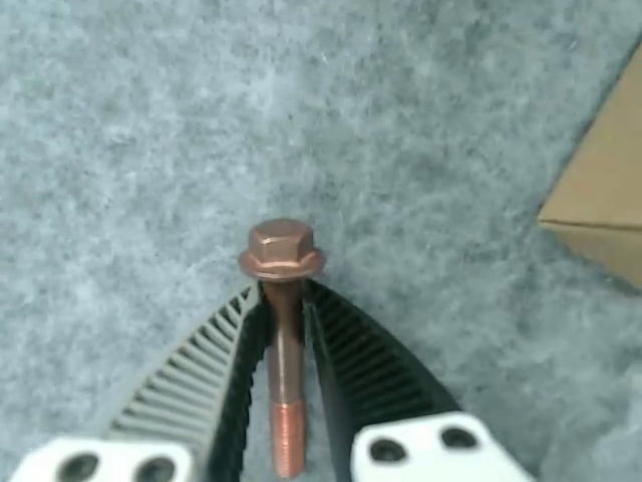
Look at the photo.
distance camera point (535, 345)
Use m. 0.133 metres
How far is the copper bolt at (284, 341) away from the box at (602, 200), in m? 0.084 metres
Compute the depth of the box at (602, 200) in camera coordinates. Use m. 0.106 metres
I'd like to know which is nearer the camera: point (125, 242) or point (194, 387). point (194, 387)
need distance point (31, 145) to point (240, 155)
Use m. 0.052 metres
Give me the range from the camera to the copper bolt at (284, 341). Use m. 0.119 metres
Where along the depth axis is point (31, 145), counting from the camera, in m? 0.114 metres
